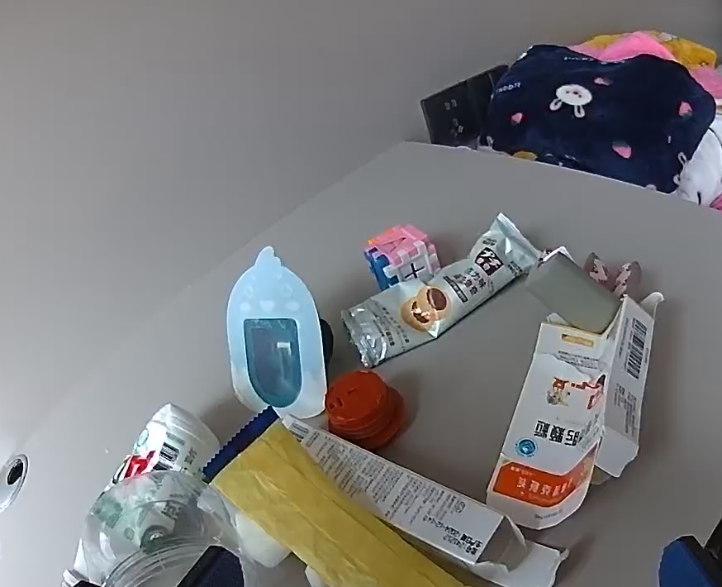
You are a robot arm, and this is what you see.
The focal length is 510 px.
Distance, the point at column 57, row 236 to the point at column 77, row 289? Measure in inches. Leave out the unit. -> 2.3
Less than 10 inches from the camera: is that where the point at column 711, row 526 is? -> yes
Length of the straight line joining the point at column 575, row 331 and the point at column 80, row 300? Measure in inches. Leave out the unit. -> 17.1
